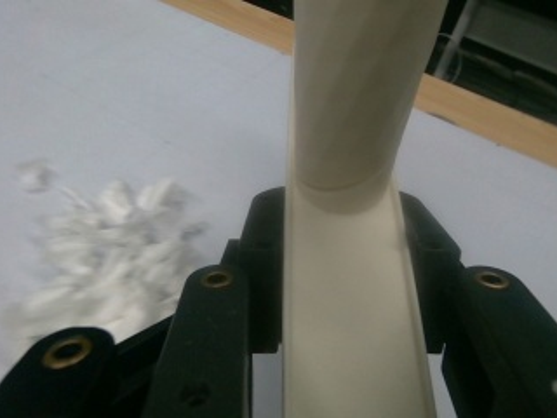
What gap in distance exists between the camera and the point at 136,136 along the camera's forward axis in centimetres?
26.0

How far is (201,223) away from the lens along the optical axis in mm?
219

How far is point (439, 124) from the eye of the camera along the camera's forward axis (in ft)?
0.978

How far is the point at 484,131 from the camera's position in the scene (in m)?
0.327

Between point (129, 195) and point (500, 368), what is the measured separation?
214 mm

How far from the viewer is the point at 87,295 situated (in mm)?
187

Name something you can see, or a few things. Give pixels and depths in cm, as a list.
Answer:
- scraps (112,242): 20.7 cm
- brush handle (352,175): 8.8 cm

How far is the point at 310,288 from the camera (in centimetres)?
7.8

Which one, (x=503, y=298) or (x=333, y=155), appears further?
(x=333, y=155)

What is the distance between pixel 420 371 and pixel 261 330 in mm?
32

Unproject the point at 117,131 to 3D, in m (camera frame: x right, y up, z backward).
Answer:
(-0.108, 0.052, -0.261)

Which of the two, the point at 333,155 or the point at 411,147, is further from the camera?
the point at 411,147

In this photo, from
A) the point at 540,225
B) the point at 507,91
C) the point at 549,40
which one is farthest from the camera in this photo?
the point at 507,91

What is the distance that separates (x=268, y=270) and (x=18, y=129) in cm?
25.0

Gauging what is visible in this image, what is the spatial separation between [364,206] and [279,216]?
0.021 meters

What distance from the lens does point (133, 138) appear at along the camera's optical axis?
0.259 metres

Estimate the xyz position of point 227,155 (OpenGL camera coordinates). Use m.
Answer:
(-0.034, 0.035, -0.255)

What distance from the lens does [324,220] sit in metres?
0.089
